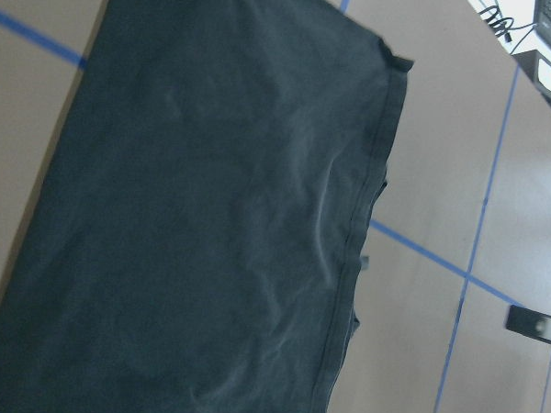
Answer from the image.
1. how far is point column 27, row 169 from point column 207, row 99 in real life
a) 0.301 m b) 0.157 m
b)
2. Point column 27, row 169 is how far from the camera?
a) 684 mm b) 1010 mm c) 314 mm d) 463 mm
c)
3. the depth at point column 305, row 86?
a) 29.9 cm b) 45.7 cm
b)
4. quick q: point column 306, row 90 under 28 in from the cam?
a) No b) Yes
b)
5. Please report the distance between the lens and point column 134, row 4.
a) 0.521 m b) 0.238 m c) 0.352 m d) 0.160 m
c)
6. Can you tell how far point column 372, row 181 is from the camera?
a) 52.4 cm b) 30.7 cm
a)
